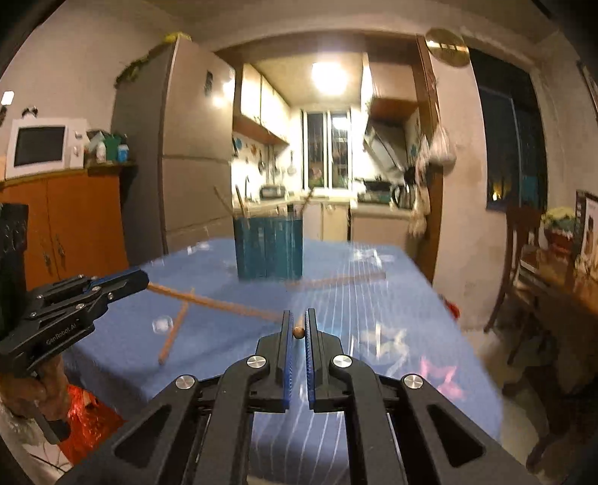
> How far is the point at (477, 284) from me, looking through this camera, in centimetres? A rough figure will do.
In this image, the depth of the point at (477, 284) is roughly 126 cm.
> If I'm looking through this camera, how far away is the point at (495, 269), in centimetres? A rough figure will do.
Measured from the camera, the point at (495, 269) is 120 cm away.
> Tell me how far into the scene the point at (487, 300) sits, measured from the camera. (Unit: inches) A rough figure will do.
From where the picture was taken, the point at (487, 300) is about 49 in away.
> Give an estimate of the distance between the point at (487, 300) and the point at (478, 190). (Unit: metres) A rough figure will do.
The direct distance between the point at (487, 300) and the point at (478, 190) works out to 0.80 m.
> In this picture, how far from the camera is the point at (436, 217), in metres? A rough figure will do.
The camera is separated from the point at (436, 217) by 1.28 m.
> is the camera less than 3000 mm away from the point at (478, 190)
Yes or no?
yes
